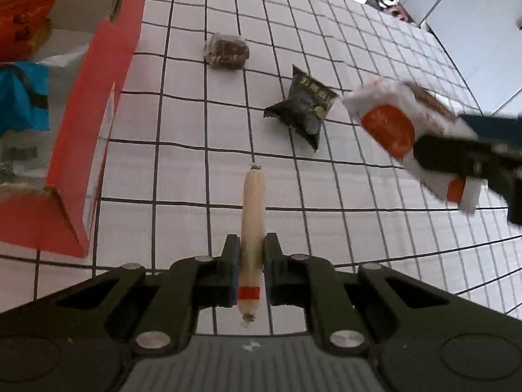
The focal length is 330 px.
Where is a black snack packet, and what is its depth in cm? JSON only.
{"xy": [305, 110], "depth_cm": 26.5}
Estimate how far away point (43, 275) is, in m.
0.163
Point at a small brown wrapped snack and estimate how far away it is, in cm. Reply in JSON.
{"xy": [226, 50], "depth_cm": 28.0}
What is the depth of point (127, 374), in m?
0.047
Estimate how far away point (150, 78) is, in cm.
26.1
